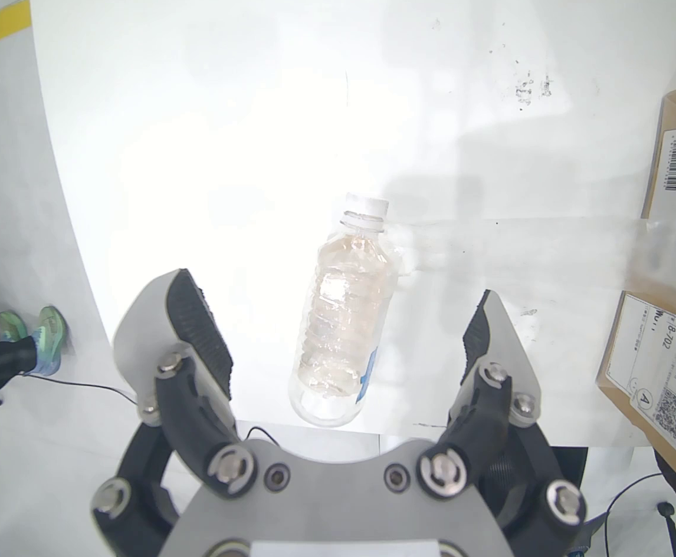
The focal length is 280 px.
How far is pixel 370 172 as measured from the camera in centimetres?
21.7

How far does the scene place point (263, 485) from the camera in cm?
5.5

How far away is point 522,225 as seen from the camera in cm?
21.2

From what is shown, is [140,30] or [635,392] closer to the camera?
[635,392]

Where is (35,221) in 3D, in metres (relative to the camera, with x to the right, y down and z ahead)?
(-1.133, -0.212, 0.981)

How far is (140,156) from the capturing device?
9.49 inches

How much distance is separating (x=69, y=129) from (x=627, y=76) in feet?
1.478

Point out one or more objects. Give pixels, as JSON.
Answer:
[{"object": "clear plastic bottle", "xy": [343, 324]}]

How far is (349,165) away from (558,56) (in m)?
0.158

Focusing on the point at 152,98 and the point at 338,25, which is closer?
the point at 338,25

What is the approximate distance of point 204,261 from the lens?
0.868ft

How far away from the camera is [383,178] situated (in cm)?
21.7

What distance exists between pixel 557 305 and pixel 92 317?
4.746 ft

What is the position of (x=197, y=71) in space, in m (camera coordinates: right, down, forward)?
(-0.110, -0.162, 0.212)

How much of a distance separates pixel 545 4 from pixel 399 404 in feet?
1.107

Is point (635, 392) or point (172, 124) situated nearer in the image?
point (635, 392)

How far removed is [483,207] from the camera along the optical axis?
0.212 m

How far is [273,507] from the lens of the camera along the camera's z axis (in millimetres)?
51
